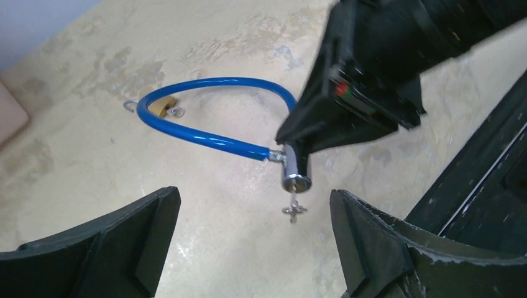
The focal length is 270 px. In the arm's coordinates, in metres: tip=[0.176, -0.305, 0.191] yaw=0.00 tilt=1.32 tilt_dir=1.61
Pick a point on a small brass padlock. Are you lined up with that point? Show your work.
Small brass padlock: pixel (163, 107)
Where the gripper would land if lowered straight down: (283, 242)
Gap right in the picture ≈ -0.173 m
Gap up in the picture ≈ 0.194 m
Picture right, in the arm's axes = (cos(yaw), sin(yaw)) = (cos(0.00), sin(0.00)) = (1.000, 0.000)
Picture up, in the arm's axes = (-sin(yaw), cos(yaw)) = (0.000, 1.000)
Move = gap right · picture right + gap up · picture up = -0.173 · (1.000, 0.000) + 0.194 · (0.000, 1.000) = (-0.173, 0.194) m
New position = tip + move = (0.176, -0.305) + (-0.173, 0.194) = (0.003, -0.111) m
Length of the move = √((-0.173)² + 0.194²) = 0.260 m
Lined up (within 0.02 m)? 0.260 ≥ 0.02, so no
